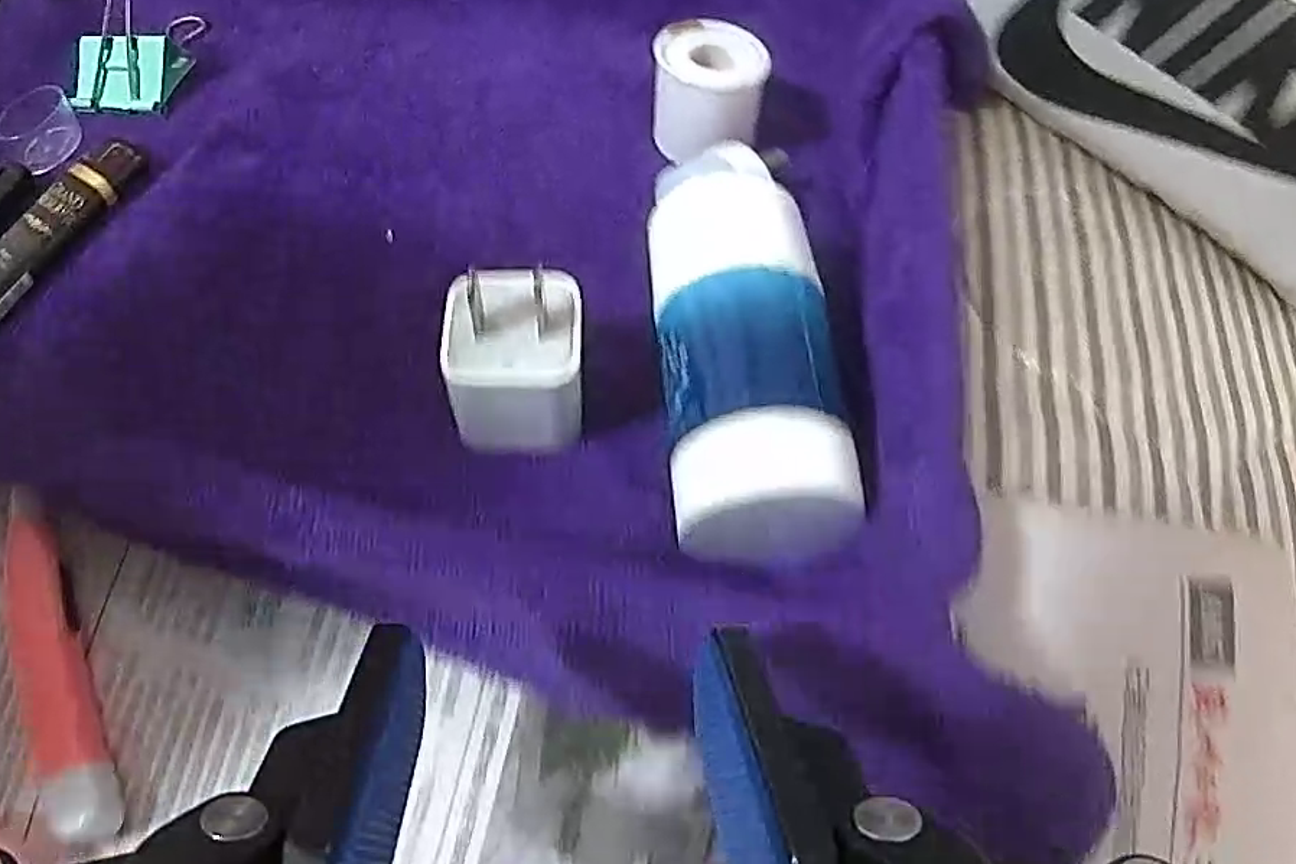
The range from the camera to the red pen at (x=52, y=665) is 16.3 cm.
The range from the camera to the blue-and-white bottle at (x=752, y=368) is 16.0 cm.
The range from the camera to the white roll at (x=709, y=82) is 20.7 cm.
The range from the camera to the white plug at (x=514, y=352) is 17.1 cm.
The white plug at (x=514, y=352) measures 2.8 cm across.
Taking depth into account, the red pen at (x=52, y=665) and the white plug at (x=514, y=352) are 12.0 cm apart.
